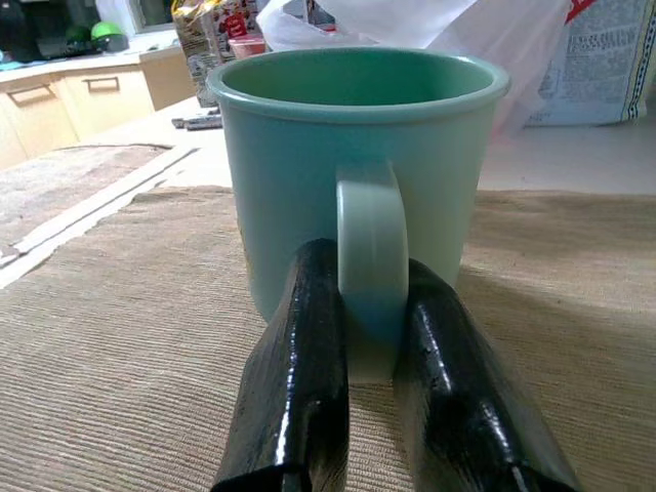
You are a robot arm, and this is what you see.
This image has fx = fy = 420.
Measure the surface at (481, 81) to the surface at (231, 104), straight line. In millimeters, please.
78
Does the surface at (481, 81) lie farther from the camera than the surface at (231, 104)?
Yep
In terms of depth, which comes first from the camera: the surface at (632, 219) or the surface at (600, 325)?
surface at (600, 325)
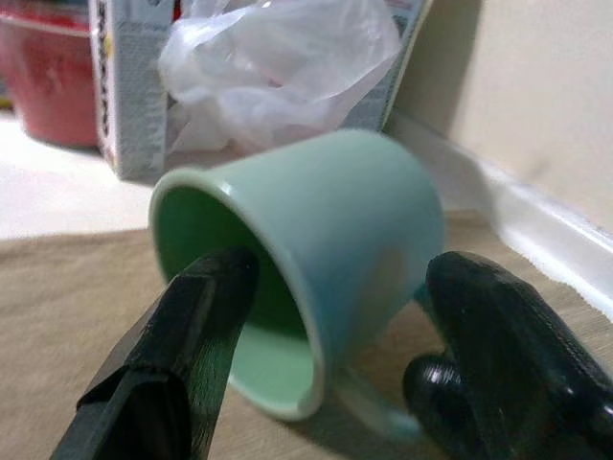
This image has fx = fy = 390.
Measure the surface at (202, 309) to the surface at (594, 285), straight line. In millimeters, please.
265
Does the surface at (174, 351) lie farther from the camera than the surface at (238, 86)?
Nope
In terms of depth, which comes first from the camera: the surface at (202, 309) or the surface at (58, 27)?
surface at (202, 309)
